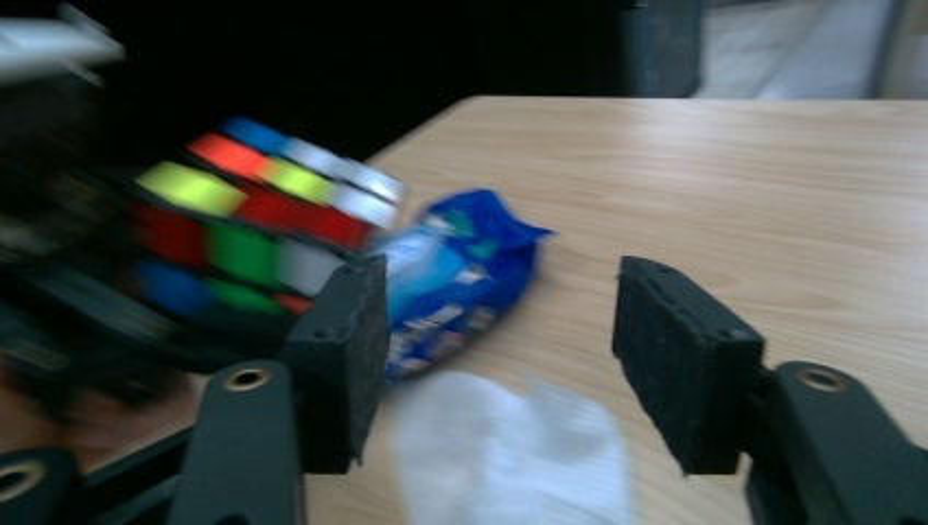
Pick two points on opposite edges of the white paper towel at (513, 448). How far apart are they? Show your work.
Physical size ≈ 11.0 cm
Edge pixels: (397, 448), (622, 448)
Size in pixels = 622 − 397 = 225 px
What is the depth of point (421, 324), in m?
0.260
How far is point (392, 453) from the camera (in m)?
0.242
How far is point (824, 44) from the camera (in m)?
1.962
